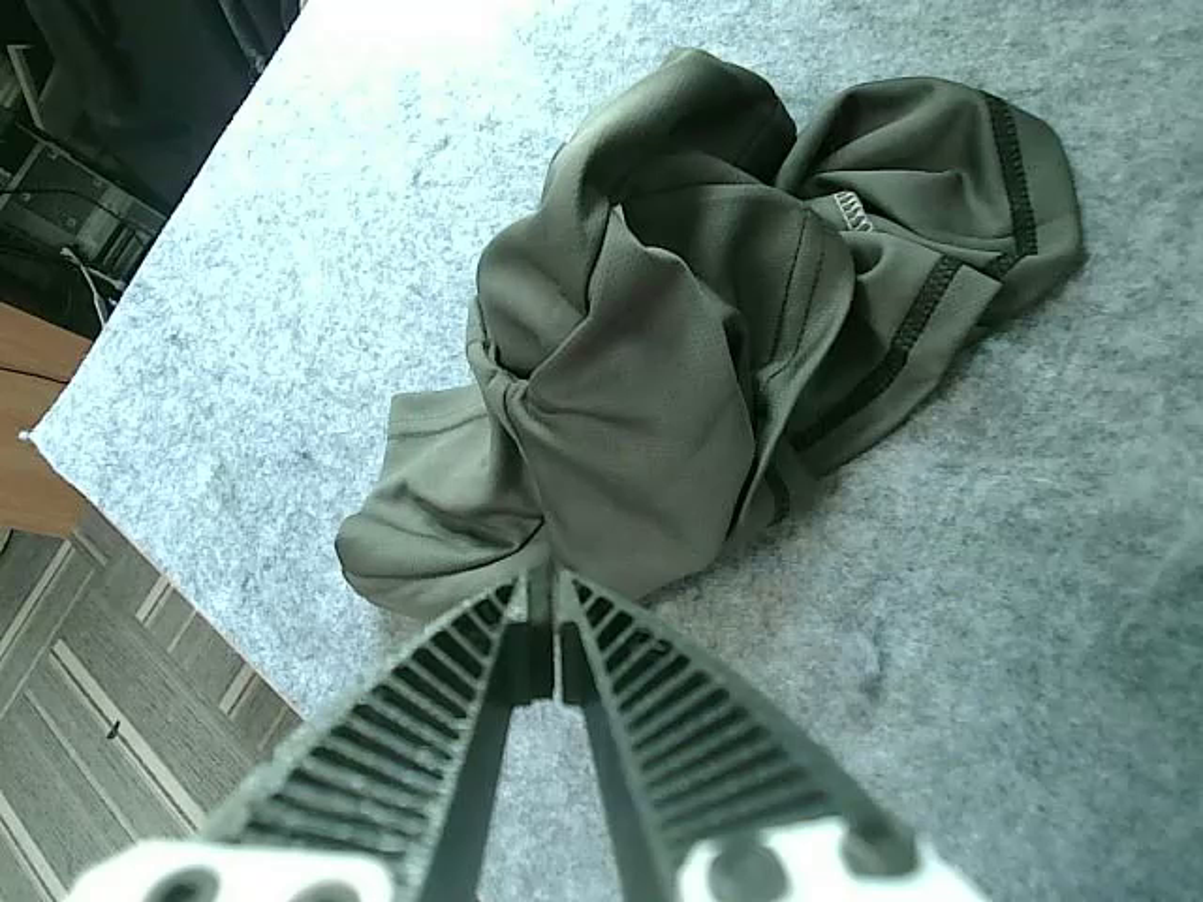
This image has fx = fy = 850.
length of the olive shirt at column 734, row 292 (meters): 0.252
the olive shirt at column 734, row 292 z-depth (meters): 0.242
